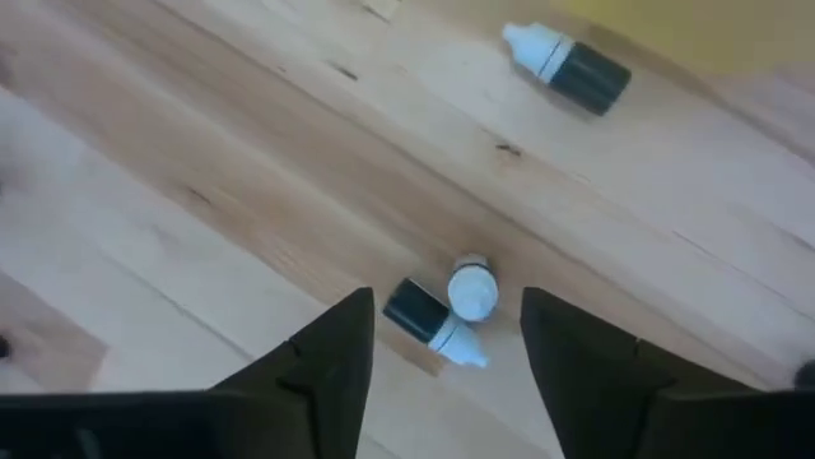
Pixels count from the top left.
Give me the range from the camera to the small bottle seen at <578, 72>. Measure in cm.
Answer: 14.8
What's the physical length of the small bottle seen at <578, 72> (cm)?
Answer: 4.9
